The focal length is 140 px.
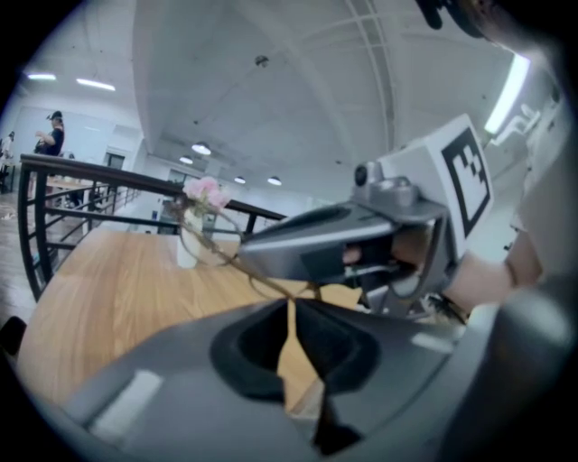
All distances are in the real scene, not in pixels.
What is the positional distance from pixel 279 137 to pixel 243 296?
4.558m

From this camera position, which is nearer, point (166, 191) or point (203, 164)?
point (166, 191)

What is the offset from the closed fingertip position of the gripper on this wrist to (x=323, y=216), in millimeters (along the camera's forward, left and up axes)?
(18, -24, 68)

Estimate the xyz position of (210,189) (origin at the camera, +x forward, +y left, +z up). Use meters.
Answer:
(0.334, 0.218, 0.114)

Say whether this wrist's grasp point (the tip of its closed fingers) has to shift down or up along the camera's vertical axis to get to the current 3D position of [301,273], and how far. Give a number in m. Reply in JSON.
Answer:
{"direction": "up", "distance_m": 0.022}

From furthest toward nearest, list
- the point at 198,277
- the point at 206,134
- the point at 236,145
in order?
the point at 236,145
the point at 206,134
the point at 198,277

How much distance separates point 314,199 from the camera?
6.305 metres

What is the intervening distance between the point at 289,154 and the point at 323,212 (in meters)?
5.173

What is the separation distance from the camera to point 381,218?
8.1 centimetres

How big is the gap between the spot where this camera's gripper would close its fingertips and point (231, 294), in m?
0.319

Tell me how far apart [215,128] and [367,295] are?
5189 mm

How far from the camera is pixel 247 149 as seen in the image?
448.3cm

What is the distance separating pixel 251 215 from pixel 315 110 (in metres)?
3.149

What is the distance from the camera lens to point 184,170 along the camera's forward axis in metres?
4.788

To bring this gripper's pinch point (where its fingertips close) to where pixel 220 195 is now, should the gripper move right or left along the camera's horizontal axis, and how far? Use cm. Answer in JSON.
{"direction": "left", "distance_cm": 20.1}

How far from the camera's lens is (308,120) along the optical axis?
2.854 meters

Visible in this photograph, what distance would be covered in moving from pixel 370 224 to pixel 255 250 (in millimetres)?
85

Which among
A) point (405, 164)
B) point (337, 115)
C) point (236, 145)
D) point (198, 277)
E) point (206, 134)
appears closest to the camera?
point (405, 164)

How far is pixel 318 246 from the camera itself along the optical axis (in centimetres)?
8.9

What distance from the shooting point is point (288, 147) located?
4.130m

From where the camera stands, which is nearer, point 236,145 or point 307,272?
point 307,272

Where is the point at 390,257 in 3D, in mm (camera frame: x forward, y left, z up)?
(96, -82, -22)

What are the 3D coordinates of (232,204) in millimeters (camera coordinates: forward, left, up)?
(882, 397, 185)

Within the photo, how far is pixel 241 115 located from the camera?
288.2 centimetres

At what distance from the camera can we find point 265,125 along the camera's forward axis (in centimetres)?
324.6

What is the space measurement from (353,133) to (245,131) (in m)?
3.140

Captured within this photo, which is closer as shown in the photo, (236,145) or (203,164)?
(236,145)
